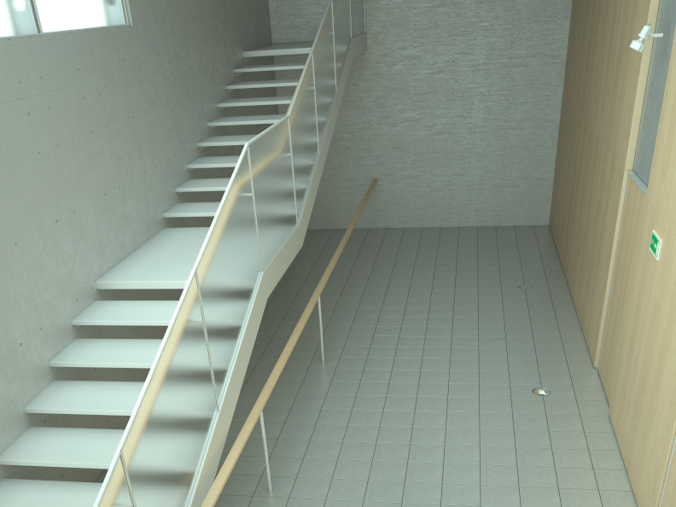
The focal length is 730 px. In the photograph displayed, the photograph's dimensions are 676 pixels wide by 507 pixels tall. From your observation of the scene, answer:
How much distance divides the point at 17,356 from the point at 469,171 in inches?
378

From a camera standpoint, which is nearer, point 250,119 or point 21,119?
point 21,119

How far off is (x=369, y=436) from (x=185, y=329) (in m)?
2.85

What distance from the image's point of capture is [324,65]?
31.4ft

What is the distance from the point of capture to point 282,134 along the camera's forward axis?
24.0ft

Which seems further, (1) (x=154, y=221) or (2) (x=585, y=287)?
(2) (x=585, y=287)

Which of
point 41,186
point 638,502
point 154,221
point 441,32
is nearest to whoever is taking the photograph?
point 638,502

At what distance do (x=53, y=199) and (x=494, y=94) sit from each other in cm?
873

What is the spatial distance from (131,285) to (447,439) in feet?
10.5

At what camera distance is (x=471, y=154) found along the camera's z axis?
44.2ft

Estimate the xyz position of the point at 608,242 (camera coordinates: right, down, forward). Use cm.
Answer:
(277, -9, 784)

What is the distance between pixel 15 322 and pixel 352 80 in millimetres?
9021

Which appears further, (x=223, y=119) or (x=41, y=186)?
(x=223, y=119)

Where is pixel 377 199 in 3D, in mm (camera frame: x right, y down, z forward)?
(708, -904, 13914)

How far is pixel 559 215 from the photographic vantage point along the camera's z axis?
479 inches

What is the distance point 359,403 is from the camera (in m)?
7.51

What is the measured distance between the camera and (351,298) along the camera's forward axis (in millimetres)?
10574

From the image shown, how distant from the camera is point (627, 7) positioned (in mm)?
8076

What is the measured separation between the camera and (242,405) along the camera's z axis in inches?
299

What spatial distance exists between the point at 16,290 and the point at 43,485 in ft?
4.84

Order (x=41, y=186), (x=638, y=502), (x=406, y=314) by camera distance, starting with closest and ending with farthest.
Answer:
(x=638, y=502), (x=41, y=186), (x=406, y=314)

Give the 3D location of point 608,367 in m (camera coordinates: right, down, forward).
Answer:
(2.73, 1.11, 7.35)

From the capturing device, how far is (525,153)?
43.7 feet
